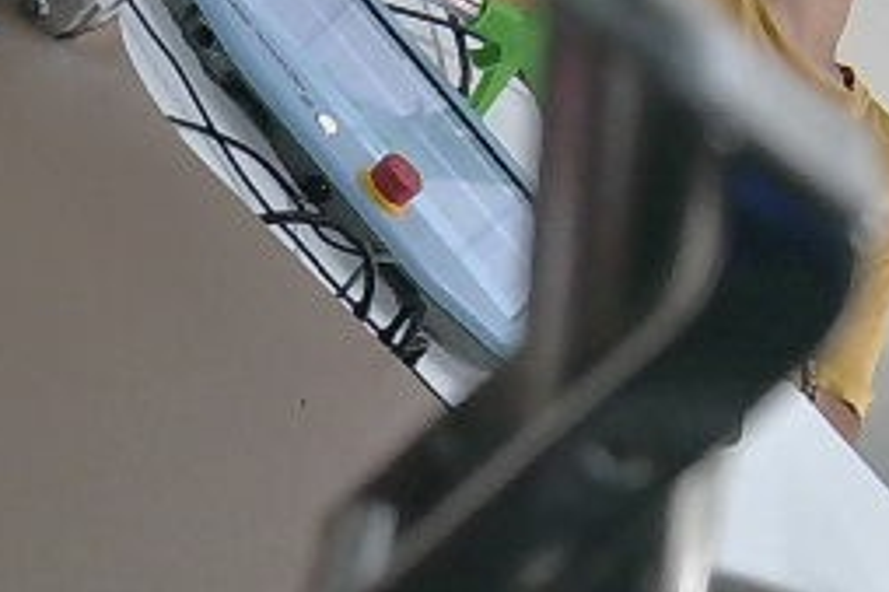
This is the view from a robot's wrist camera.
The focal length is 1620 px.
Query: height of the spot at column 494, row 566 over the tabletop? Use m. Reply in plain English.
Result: Measured up from the tabletop, the spot at column 494, row 566 is at 0.243 m.
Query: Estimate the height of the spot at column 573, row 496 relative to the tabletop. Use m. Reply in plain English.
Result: Measured up from the tabletop, the spot at column 573, row 496 is at 0.253 m.
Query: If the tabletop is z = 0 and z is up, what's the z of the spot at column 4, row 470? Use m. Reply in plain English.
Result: Measured up from the tabletop, the spot at column 4, row 470 is at 0.000 m.
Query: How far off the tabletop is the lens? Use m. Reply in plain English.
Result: The lens's height over the tabletop is 0.306 m.
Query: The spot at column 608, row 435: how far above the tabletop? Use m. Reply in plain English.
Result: Relative to the tabletop, the height of the spot at column 608, row 435 is 0.258 m.
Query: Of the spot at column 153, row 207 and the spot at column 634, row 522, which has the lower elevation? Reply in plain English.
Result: The one that's lower is the spot at column 153, row 207.
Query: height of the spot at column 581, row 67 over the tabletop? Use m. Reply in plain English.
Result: Measured up from the tabletop, the spot at column 581, row 67 is at 0.273 m.
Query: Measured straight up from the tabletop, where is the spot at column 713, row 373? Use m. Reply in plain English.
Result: Measured up from the tabletop, the spot at column 713, row 373 is at 0.268 m.
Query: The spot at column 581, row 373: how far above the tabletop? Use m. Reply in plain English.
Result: Measured up from the tabletop, the spot at column 581, row 373 is at 0.259 m.
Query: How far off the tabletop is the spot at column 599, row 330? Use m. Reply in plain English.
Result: Measured up from the tabletop, the spot at column 599, row 330 is at 0.263 m.
